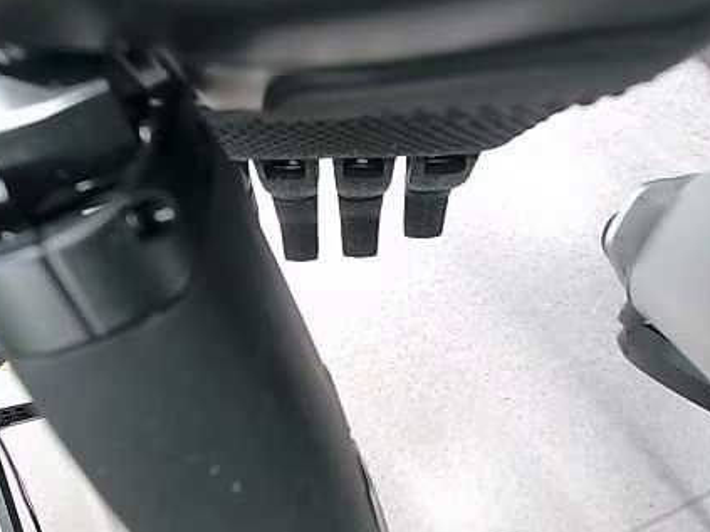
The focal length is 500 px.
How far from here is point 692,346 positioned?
224mm

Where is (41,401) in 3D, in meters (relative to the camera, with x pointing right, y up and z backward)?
(-0.040, -0.017, -0.059)

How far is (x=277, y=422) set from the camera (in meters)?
0.069

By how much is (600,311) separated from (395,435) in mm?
265

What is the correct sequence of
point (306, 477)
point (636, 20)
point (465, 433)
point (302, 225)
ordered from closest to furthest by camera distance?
point (636, 20) < point (306, 477) < point (302, 225) < point (465, 433)

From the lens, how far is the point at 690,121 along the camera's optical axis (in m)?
0.524

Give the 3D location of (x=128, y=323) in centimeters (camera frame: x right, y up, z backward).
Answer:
(-2.6, -0.6, -5.5)

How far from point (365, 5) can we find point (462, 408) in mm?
591

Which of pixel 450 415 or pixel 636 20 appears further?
pixel 450 415

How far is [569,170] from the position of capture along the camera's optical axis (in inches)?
22.05

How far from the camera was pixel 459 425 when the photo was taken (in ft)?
1.946

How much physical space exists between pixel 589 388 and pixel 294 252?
47.8cm

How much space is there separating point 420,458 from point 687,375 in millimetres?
388

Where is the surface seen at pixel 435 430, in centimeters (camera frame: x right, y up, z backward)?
(9.5, -19.4, -60.1)

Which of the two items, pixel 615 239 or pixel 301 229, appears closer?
pixel 301 229

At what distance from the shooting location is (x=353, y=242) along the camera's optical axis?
7.09 inches

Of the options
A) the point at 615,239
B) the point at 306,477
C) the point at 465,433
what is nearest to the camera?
the point at 306,477

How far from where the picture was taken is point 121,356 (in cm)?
5.7

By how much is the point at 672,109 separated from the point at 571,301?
0.655 ft

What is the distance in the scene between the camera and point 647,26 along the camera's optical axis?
5.1 cm

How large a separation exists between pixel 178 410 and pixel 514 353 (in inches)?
21.91

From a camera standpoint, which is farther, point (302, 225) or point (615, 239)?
point (615, 239)

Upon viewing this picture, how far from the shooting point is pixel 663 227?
0.891ft
